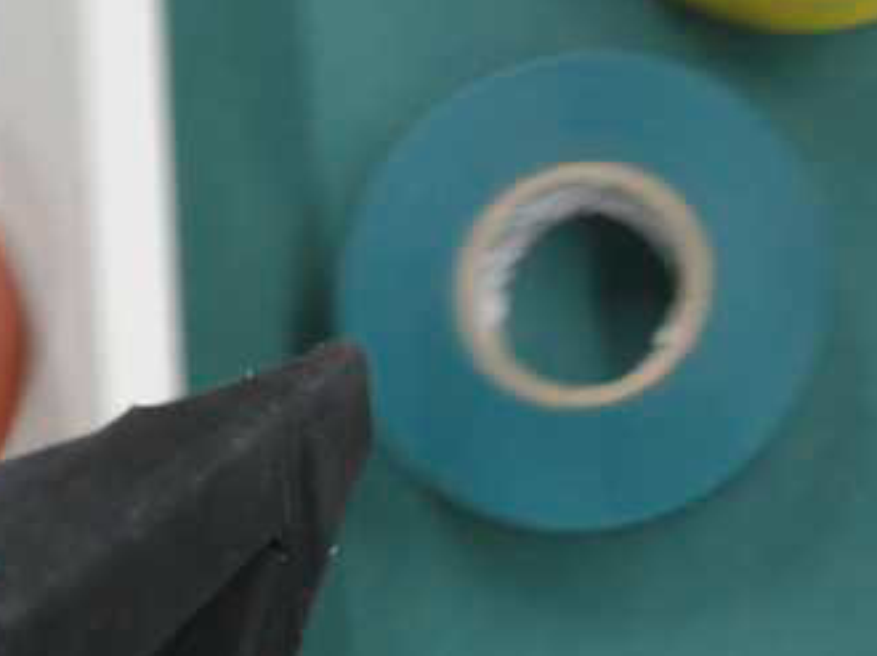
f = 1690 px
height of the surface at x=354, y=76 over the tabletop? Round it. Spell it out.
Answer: Zero centimetres
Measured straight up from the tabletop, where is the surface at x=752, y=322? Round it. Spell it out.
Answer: Two centimetres
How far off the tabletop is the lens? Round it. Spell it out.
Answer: Twenty-six centimetres
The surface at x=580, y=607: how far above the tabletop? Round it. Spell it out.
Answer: Zero centimetres
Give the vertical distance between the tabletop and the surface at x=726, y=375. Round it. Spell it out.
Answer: Two centimetres
